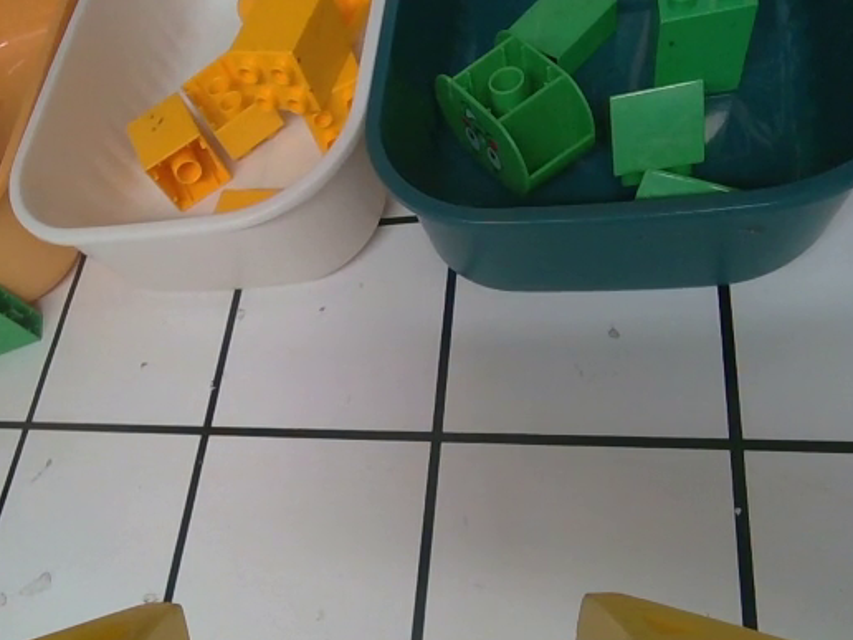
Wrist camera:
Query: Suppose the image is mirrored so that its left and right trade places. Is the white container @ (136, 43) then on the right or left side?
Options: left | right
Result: right
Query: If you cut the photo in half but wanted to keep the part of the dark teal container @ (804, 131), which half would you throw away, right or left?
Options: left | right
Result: left
